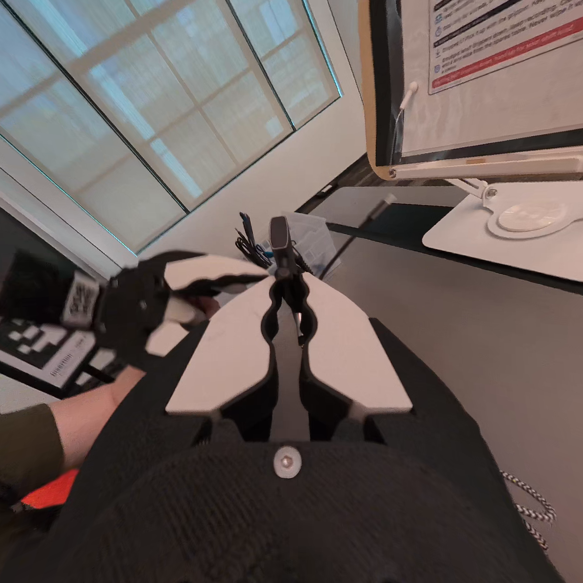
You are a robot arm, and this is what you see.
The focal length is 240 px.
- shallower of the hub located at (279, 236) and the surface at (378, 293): the hub located at (279, 236)
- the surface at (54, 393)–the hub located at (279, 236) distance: 0.9 m
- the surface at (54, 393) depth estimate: 0.7 m
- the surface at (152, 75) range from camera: 2.2 m
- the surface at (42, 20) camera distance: 1.9 m
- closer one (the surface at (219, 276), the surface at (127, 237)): the surface at (219, 276)
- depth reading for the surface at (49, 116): 2.0 m
